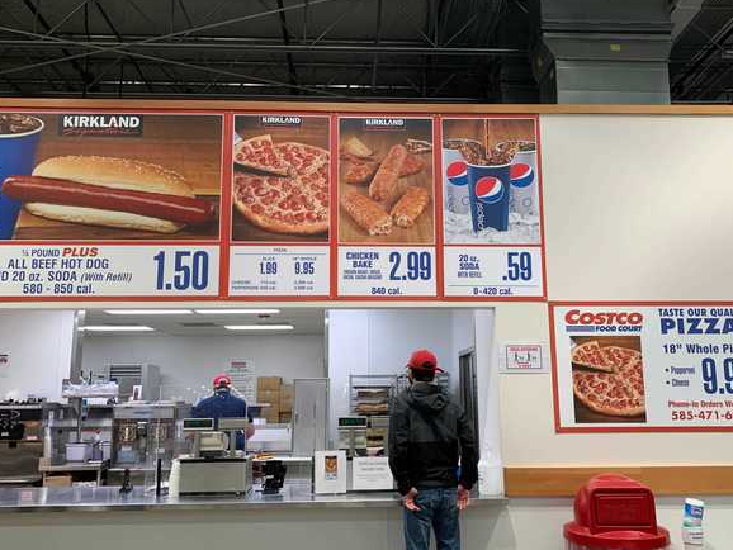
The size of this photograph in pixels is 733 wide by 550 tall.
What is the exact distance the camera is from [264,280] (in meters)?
4.45

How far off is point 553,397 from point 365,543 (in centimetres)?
156

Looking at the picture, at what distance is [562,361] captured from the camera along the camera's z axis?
4.42 m

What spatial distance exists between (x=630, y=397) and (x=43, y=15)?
894cm

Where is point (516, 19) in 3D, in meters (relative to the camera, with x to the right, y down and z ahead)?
(1.99, -3.38, 8.73)

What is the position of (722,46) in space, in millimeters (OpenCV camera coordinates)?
(5002, -3217, 9197)

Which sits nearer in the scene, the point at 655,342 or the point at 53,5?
the point at 655,342

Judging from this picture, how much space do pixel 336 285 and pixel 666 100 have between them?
14.6ft

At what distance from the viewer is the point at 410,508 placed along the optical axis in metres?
3.87

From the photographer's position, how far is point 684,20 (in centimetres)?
776

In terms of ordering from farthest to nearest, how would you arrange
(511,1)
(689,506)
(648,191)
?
(511,1), (648,191), (689,506)

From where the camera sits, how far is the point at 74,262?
14.6 ft

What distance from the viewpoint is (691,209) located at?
463 centimetres

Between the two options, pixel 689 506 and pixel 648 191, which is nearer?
pixel 689 506

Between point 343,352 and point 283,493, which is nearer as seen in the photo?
point 283,493

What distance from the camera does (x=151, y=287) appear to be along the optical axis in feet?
14.5

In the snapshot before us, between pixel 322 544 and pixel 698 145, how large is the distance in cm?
379

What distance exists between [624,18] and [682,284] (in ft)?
11.6

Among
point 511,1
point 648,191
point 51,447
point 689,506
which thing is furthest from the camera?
point 511,1

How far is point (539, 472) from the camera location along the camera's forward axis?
4.26 meters

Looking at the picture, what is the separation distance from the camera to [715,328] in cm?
449

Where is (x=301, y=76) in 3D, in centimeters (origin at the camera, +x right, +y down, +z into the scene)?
(-104, -318, 1065)

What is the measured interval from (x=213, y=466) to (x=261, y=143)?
2222mm
